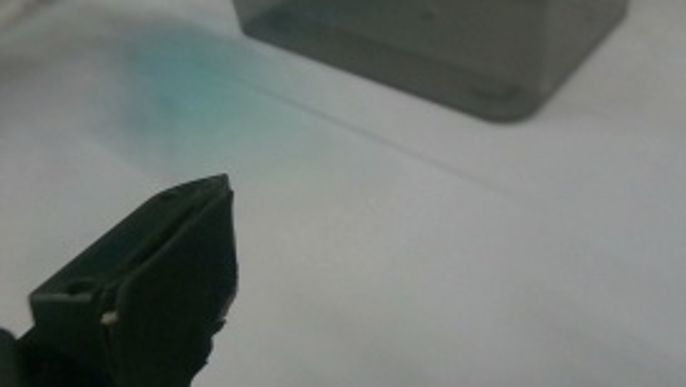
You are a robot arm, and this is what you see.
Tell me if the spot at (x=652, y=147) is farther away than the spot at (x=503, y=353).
Yes
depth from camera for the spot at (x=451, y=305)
20.1cm or so.
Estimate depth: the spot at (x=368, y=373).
Approximately 18.8cm.
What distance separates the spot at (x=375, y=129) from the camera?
Estimated at 28.5cm.
